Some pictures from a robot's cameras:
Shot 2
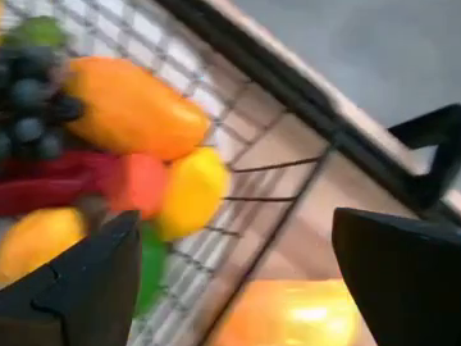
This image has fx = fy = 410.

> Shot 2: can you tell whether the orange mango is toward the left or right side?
Left
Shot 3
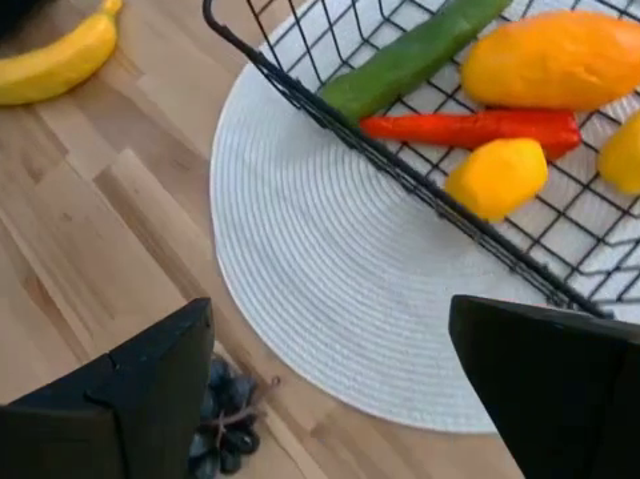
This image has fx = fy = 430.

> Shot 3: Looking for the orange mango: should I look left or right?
Right
